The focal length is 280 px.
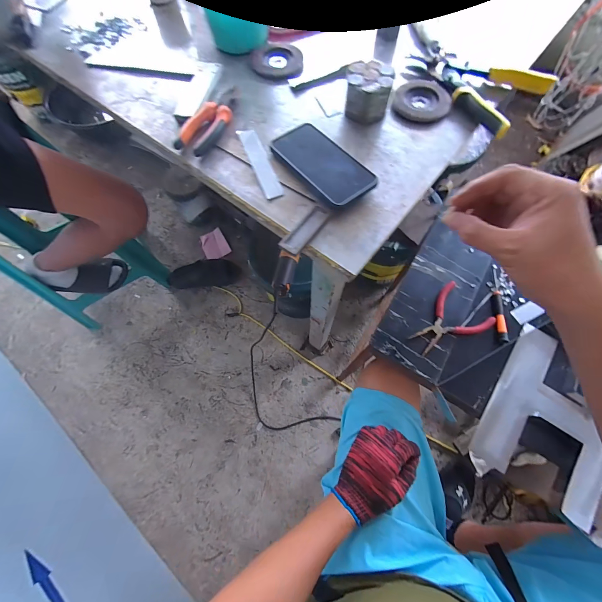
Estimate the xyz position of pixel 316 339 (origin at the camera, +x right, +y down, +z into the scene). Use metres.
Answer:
(0.050, 0.121, 0.878)

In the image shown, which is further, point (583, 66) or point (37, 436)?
point (583, 66)

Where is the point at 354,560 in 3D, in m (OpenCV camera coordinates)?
(0.081, 0.390, 0.423)

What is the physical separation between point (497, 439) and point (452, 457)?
0.62 m

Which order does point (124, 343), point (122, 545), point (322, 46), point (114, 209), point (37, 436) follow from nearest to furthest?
point (322, 46) → point (114, 209) → point (122, 545) → point (37, 436) → point (124, 343)

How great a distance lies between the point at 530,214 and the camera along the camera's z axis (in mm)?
233

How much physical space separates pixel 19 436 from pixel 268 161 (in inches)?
43.56

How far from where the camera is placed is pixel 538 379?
469 mm

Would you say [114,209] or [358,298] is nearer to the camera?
[114,209]

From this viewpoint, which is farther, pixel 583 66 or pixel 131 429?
pixel 583 66

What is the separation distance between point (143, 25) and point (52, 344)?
3.647 ft

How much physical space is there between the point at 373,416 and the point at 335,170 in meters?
0.43

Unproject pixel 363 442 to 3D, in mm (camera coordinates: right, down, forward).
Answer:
(105, 236, 468)

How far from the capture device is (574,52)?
1.11 metres

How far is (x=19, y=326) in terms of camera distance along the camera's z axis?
1.13 m

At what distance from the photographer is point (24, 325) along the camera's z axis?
1.14 metres

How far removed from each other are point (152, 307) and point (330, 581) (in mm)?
1060

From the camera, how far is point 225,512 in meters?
0.90

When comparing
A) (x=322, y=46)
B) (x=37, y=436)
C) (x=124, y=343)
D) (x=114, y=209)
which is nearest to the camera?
(x=322, y=46)

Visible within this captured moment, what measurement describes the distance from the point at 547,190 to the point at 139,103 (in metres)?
0.59

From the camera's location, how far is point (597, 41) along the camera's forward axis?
1.05 meters

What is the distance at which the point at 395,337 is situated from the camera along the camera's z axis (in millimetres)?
499

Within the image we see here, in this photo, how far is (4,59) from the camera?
4.418 ft
